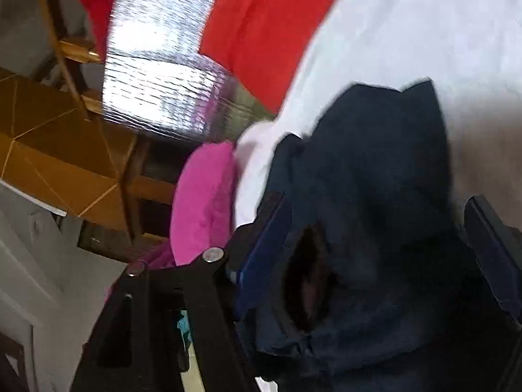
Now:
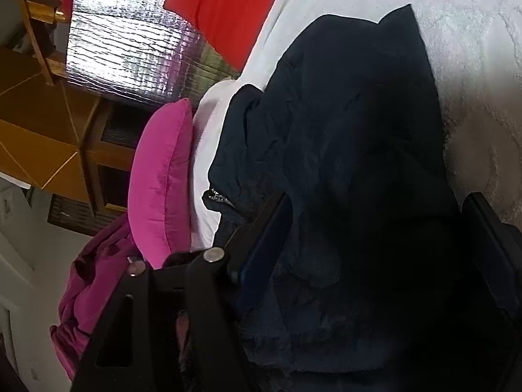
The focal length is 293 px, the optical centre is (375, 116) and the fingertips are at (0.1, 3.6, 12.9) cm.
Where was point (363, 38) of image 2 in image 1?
[390, 105]
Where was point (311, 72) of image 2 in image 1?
[347, 131]
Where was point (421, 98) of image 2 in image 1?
[435, 155]
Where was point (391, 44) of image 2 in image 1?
[414, 113]
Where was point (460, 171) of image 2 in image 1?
[460, 210]
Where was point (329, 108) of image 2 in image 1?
[360, 156]
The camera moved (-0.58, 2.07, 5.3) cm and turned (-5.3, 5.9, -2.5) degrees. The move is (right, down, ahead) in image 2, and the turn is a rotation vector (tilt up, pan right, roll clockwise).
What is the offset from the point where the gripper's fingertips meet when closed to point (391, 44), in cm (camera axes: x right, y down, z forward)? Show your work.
In image 1: (414, 113)
Lens distortion: small
Corrected for the turn = (414, 113) rotated by (5.3, -5.9, 2.5) degrees = (384, 87)
Parallax in y = 87 - 44 = 43 px
Pixels from centre = 87 - 116 = -29 px
Depth = (focal length · move down - pixels from centre · move ahead) / parallax = (293 · 2.07 - (-29) · 5.3) / 43 = (606.51 - (-153.7)) / 43 = 760.21 / 43 = 17.7 cm
Right of the camera = (x - centre x) · depth / focal length = (391 - 375) · 17.7 / 293 = 1.0 cm
Down from the camera = (y - centre y) · depth / focal length = (44 - 116) · 17.7 / 293 = -4.3 cm
From the fingertips = (right, down, depth) - fingertips = (1.0, -4.3, 17.7) - (0.1, 3.6, 12.9) = (0.9, -7.9, 4.8) cm
Is that point where the fingertips would close? no
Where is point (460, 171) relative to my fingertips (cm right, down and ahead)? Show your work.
In image 1: (460, 210)
Lens distortion: too large to triangulate
Depth by eye ≈ 14.1 cm
Right of the camera ≈ 4.3 cm
Down from the camera ≈ 2.8 cm
From the fingertips = (right, down, depth) - fingertips = (4.3, 2.8, 14.1) - (0.1, 3.6, 12.9) = (4.2, -0.8, 1.2) cm
Is that point where the fingertips would close? maybe
